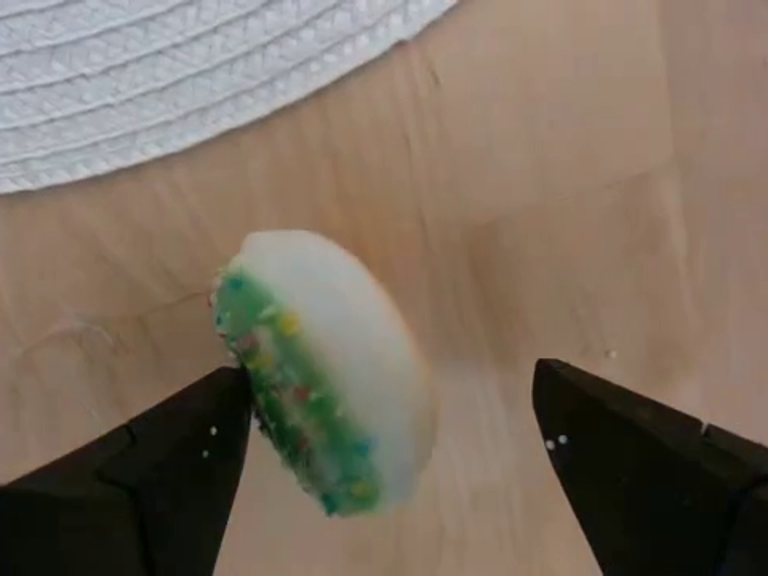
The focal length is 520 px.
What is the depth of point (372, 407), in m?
0.090
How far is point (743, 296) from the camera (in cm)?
11.9
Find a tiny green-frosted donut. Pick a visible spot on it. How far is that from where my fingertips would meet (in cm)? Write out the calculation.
Where the fingertips would meet: at (394, 379), depth ~ 10.9 cm
Tiny green-frosted donut: at (308, 320), depth ~ 8.9 cm
Ahead = object depth - fingertip depth = 8.9 - 10.9 = -2.0 cm
Right of the fingertips ~ -1.7 cm
Down from the fingertips ~ -1.3 cm
Total distance = sqrt(ahead**2 + right**2 + down**2) = sqrt((-2.0)**2 + (-1.7)**2 + (-1.3)**2) = 2.9 cm
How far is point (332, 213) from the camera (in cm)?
10.3
